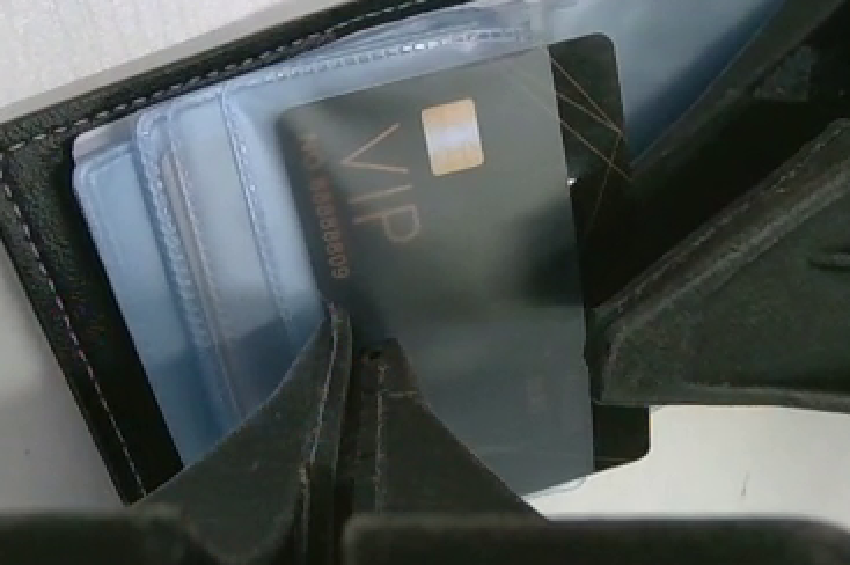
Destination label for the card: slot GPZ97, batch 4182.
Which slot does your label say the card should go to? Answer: slot GPZ97
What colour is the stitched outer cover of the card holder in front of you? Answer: black
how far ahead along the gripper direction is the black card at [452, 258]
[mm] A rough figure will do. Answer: 12 millimetres.
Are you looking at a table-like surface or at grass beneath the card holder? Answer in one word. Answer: Table
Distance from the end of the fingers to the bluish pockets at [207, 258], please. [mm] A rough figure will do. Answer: Estimated at 32 millimetres.
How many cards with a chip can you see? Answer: There is one card with a chip.
